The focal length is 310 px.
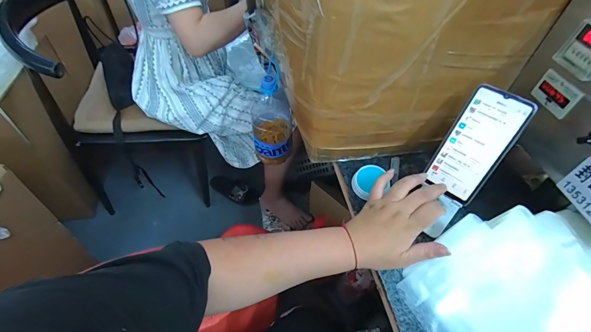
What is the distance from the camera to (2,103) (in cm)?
82.4

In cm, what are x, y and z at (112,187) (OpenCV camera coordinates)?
(-70.3, 8.2, 117.9)

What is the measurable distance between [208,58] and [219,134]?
231 millimetres

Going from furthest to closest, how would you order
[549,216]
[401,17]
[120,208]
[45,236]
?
[120,208]
[45,236]
[549,216]
[401,17]

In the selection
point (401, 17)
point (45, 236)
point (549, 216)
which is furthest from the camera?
point (45, 236)

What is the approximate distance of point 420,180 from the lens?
0.452 meters

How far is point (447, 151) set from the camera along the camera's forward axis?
46.2 centimetres

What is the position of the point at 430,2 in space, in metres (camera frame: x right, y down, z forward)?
(0.161, -0.195, 0.370)

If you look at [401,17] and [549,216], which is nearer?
[401,17]

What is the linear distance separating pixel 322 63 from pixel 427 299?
1.180 ft

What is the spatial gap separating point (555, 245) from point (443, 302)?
16.2cm

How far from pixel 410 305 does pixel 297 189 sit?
90.3 cm

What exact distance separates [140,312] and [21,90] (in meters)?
0.896

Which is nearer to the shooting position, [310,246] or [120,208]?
[310,246]

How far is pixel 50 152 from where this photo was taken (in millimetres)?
1013

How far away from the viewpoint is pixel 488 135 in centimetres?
42.9

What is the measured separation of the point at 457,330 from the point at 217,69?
0.896 metres

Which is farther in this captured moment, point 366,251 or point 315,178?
point 315,178

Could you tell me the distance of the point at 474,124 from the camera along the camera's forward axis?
0.436 m

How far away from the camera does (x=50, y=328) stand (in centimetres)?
20.1

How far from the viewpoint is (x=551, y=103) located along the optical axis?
41.9 centimetres

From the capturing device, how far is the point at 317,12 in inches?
16.39

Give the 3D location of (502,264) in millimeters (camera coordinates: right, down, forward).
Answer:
(271, 129, 408)
